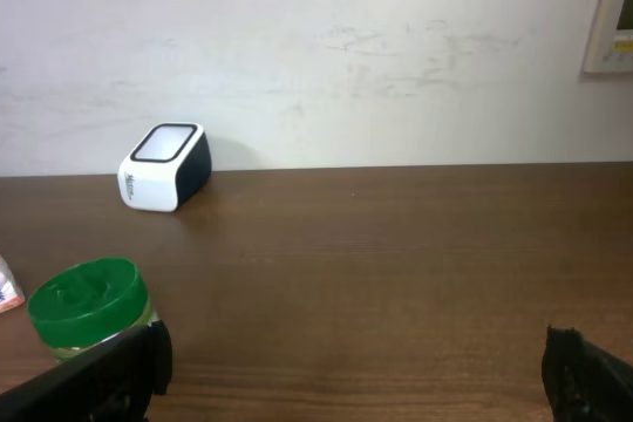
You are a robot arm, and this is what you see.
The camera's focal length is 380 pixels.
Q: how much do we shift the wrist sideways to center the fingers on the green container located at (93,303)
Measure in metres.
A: 0.163m to the left
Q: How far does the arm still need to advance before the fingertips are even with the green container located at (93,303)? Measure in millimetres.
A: 122mm
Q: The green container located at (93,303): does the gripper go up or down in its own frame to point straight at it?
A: down
